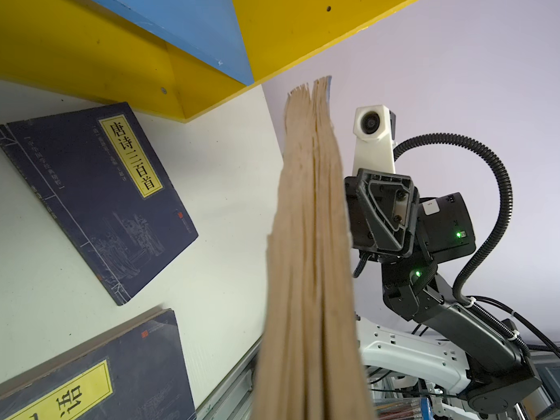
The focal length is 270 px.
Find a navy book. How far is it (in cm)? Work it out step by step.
Pixel: (84, 158)
Edges: (54, 218), (151, 146)
Apparent size = √((151 − 54)² + (218 − 146)²) = 121 px
True size ≈ 13.6 cm
Depth = focal length × true size ÷ apparent size = 270 × 13.6 ÷ 121 = 30.3 cm
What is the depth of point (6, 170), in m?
0.235
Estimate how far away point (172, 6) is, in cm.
26.8
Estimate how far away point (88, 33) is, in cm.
32.4
